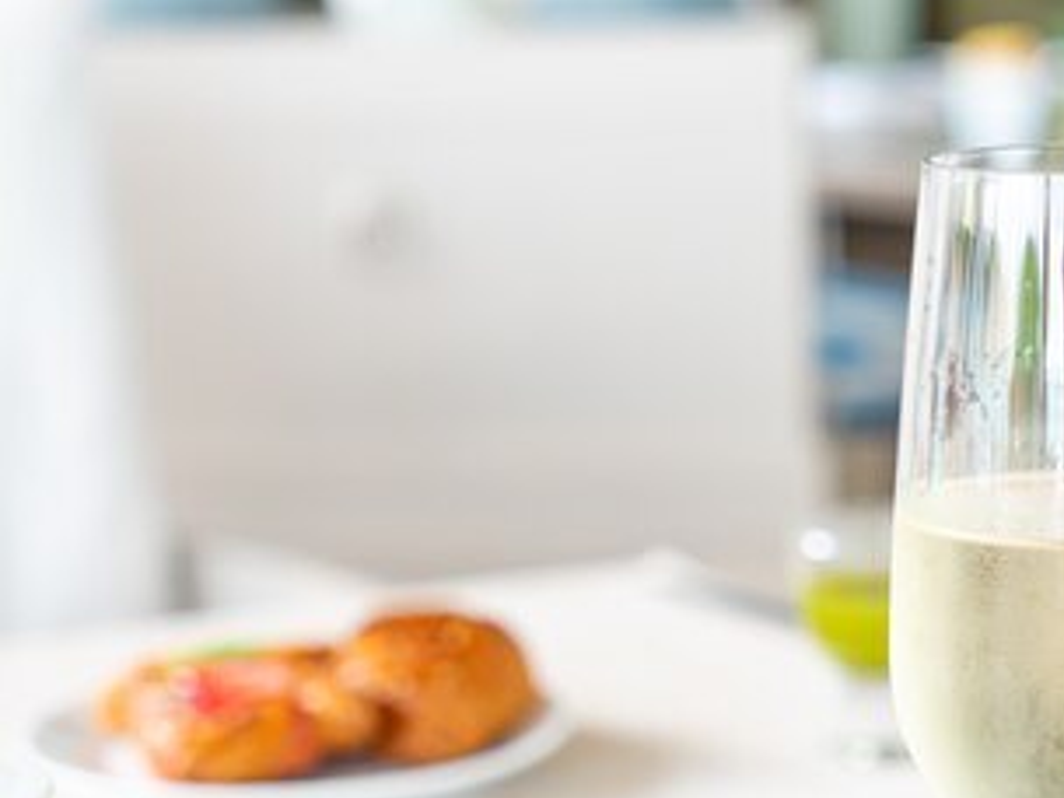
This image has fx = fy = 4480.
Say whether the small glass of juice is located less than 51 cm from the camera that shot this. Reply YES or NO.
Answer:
NO.
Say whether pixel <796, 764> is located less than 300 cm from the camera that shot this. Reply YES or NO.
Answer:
YES.
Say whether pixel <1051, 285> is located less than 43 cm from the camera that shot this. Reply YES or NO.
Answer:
NO.
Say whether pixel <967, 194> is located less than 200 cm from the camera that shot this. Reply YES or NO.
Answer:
YES.
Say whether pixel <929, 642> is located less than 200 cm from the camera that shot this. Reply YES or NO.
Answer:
YES.
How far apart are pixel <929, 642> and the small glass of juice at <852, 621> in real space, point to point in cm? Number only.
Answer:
40.8
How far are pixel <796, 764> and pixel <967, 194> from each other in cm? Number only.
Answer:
42.1
